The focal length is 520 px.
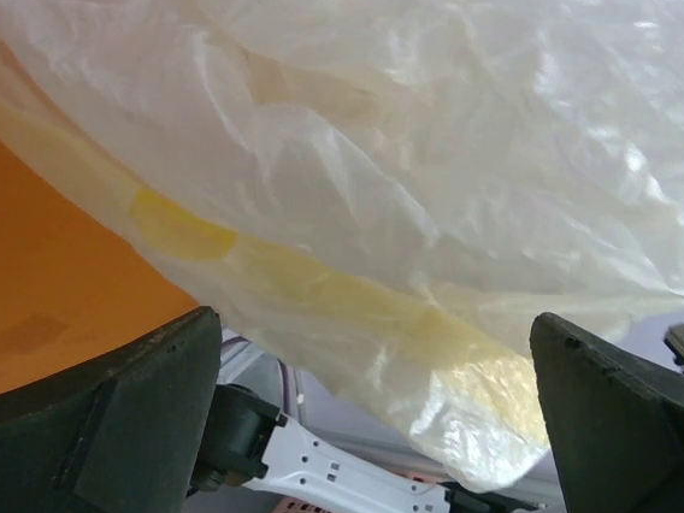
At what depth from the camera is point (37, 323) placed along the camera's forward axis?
253 mm

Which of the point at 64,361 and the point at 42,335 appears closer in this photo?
the point at 64,361

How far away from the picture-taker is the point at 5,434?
0.223 ft

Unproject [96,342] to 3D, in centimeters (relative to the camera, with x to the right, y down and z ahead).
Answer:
(-10.7, 3.8, 23.5)

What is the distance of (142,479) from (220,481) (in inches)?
15.00

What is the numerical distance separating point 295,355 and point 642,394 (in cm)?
10.2

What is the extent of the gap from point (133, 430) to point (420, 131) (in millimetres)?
96

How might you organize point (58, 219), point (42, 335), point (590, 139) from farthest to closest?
1. point (58, 219)
2. point (42, 335)
3. point (590, 139)

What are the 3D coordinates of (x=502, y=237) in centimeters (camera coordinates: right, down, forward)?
(4.2, -0.5, 13.3)

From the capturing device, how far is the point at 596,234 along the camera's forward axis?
0.438 ft

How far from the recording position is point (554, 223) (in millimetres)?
134

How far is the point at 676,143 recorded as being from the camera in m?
0.136

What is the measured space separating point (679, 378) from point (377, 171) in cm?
8.2

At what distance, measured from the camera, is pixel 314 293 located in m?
0.157

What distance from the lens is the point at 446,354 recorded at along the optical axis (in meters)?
0.162

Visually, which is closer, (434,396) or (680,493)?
(680,493)

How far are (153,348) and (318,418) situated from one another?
801 mm

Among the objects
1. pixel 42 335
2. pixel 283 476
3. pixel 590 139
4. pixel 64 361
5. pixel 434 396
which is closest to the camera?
pixel 590 139

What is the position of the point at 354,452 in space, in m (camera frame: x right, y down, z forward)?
(0.022, 0.318, 0.844)

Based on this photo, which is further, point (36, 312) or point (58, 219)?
point (58, 219)

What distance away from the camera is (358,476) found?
1.582 feet

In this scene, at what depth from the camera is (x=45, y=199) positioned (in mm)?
319

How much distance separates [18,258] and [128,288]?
0.081 meters
